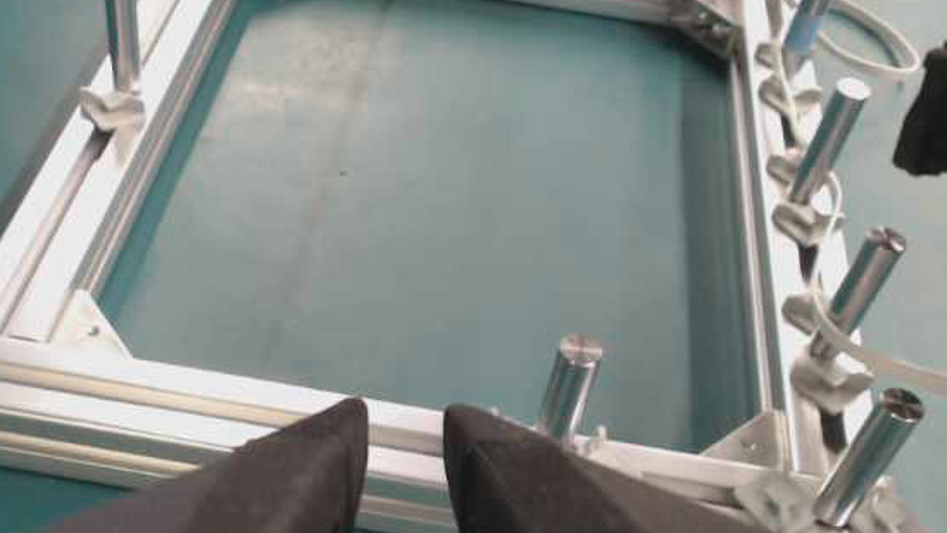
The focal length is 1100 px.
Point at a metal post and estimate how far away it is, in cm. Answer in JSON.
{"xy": [896, 414], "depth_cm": 30.0}
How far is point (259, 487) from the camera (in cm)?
10.1
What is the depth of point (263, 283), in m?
0.422
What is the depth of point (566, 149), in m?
0.495
